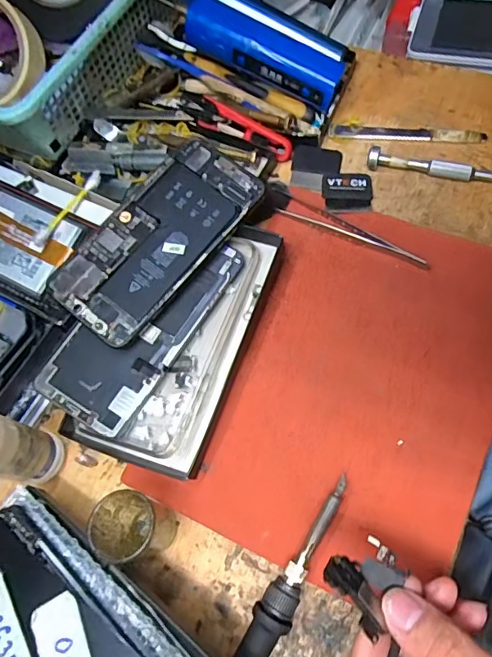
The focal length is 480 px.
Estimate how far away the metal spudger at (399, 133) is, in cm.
40.1
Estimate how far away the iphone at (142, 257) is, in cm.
33.4
